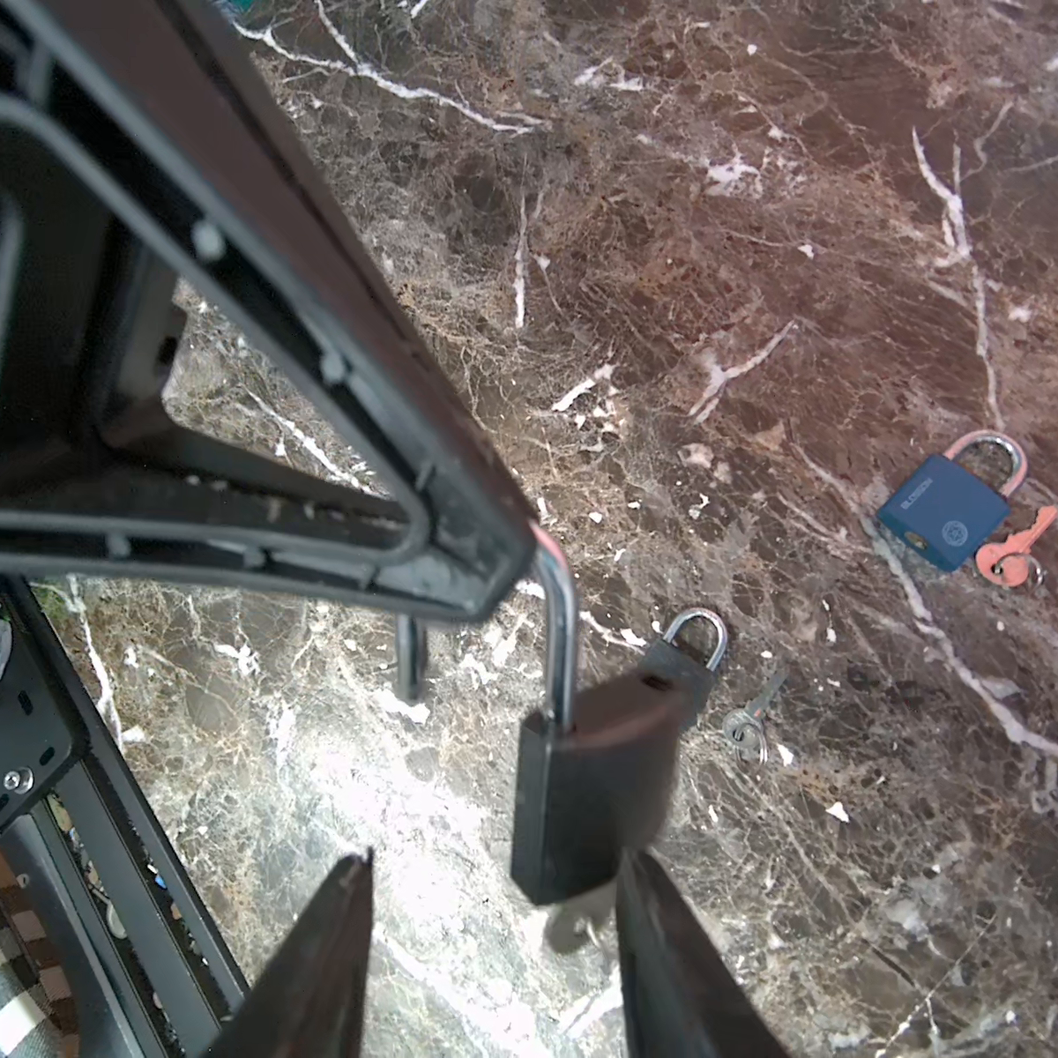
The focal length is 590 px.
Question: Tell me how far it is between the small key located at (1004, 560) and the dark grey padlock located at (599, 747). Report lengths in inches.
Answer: 10.7 in

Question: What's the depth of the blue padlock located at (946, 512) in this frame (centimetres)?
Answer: 25.8 cm

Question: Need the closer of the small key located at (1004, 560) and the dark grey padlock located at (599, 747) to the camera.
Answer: the dark grey padlock

